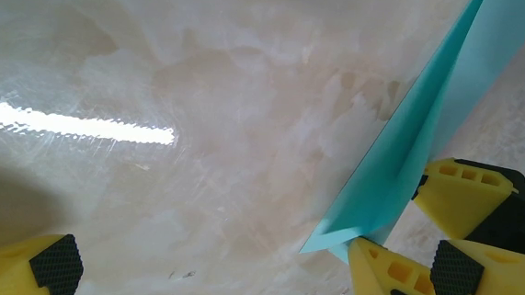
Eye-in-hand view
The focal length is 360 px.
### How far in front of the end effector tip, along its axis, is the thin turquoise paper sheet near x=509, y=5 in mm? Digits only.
130

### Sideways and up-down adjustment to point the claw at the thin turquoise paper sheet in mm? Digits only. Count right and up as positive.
(135, 45)

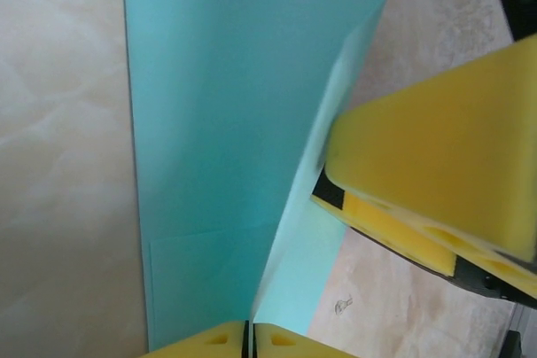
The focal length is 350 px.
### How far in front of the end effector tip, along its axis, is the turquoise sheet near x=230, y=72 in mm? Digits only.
44

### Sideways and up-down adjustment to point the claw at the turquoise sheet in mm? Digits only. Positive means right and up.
(-6, 64)

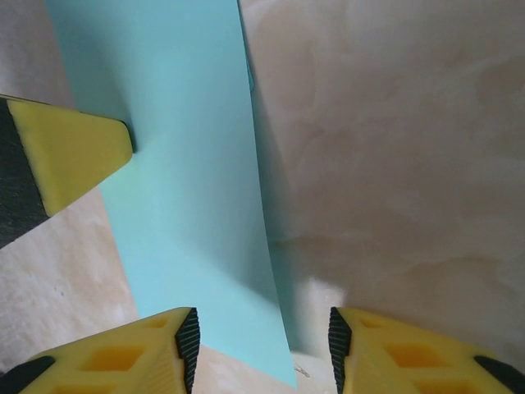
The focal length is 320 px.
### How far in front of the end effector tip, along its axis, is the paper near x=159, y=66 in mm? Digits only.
49

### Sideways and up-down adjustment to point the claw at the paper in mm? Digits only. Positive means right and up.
(-35, 66)

